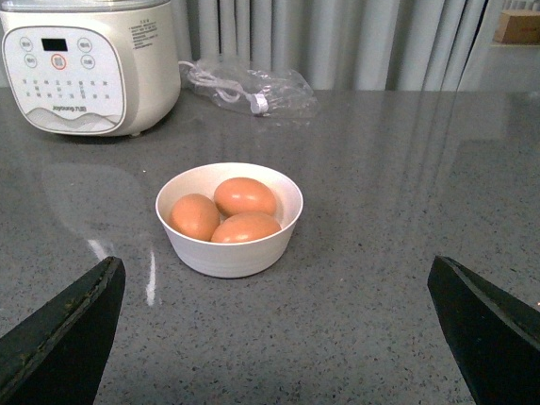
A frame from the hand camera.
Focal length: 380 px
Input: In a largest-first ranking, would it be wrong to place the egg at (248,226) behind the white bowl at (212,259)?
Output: no
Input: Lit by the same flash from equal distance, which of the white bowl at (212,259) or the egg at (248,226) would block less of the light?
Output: the egg
